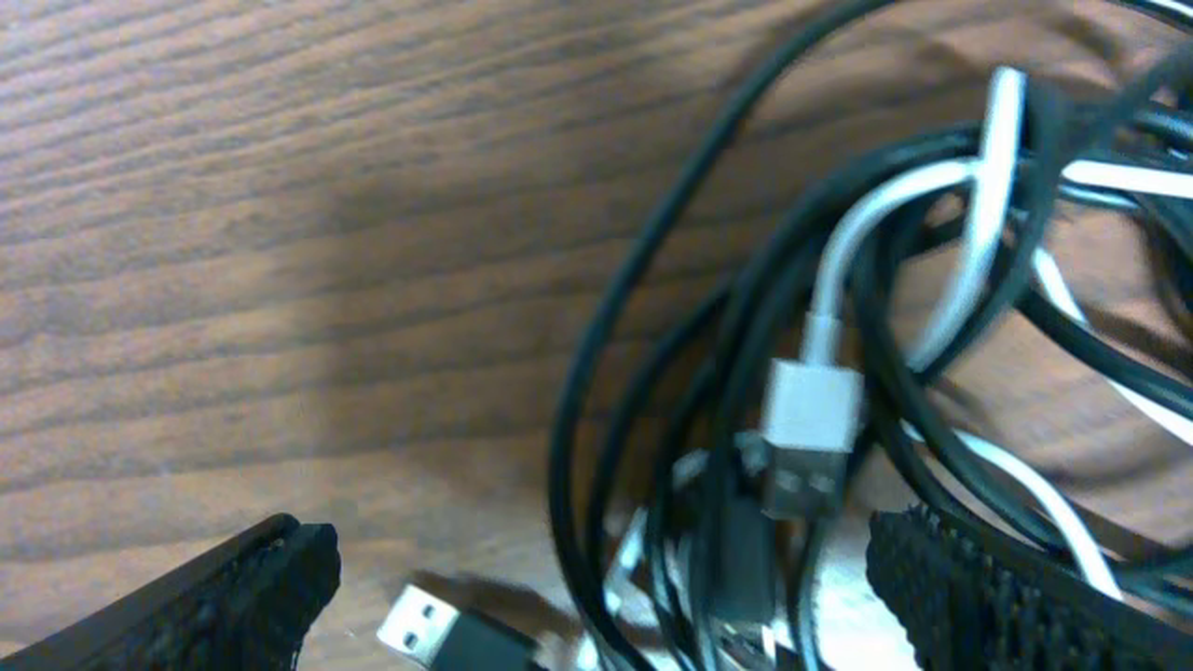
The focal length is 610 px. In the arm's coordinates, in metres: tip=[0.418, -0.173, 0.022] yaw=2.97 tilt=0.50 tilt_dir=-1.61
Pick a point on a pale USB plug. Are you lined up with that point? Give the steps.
Pale USB plug: at (444, 636)
Going straight down, the gripper lands at: (606, 510)
Error right in the image ≈ -0.032 m
Error up in the image ≈ -0.026 m
Image right, in the arm's axes = (cos(yaw), sin(yaw)) = (cos(2.97), sin(2.97)) = (-0.985, 0.171)
Image up, in the arm's axes = (-sin(yaw), cos(yaw)) = (-0.171, -0.985)
Move = error right × image right + error up × image up = -0.032 × (-0.985, 0.171) + (-0.026) × (-0.171, -0.985) = (0.036, 0.020) m
Target = tip + move = (0.418, -0.173) + (0.036, 0.020) = (0.454, -0.153) m
Length of the move = √(0.036² + 0.020²) = 0.041 m
Lined up (within 0.02 m)? 0.041 ≥ 0.02, so no
